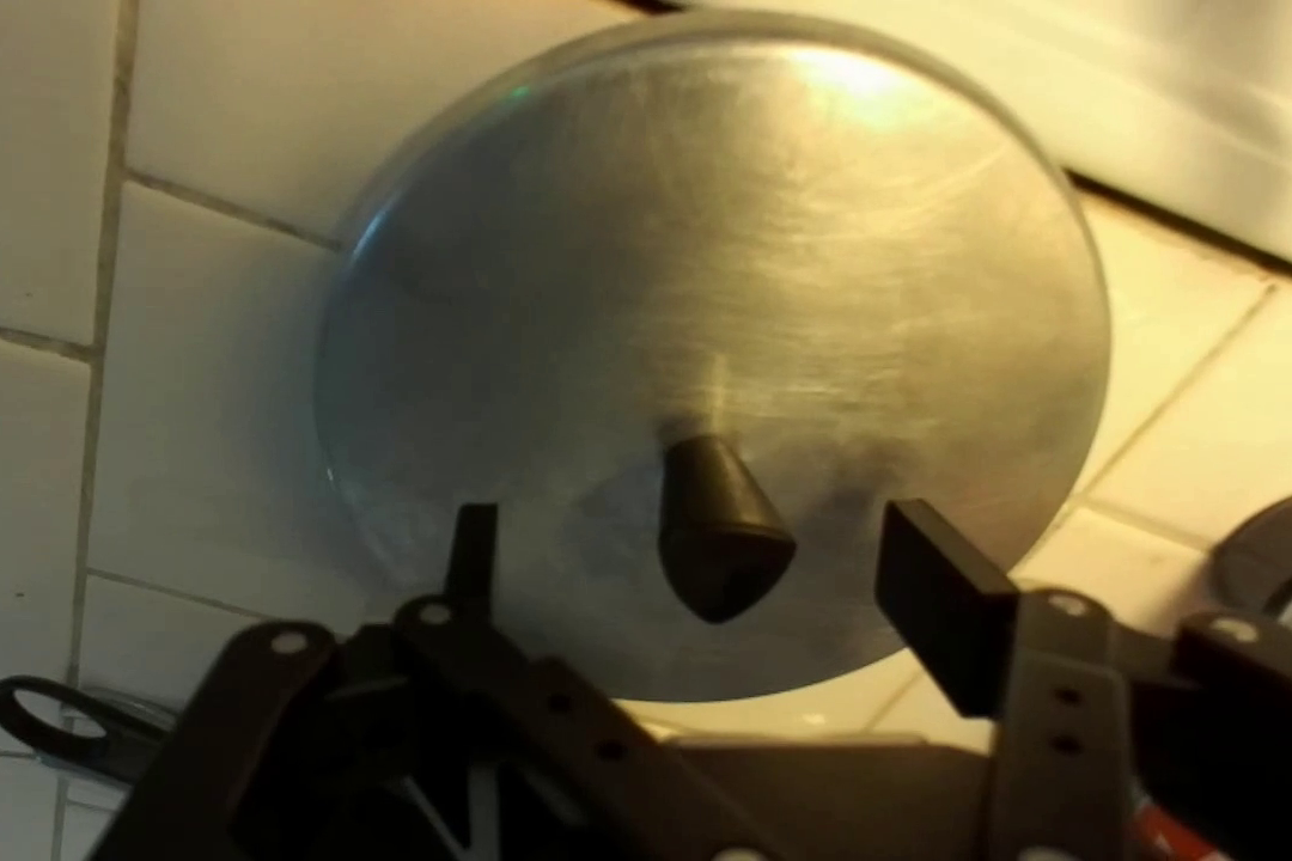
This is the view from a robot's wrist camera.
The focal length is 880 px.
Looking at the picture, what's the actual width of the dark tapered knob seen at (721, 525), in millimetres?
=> 20
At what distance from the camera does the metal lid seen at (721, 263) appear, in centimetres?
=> 14.6
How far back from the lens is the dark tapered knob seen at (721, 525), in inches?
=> 5.3
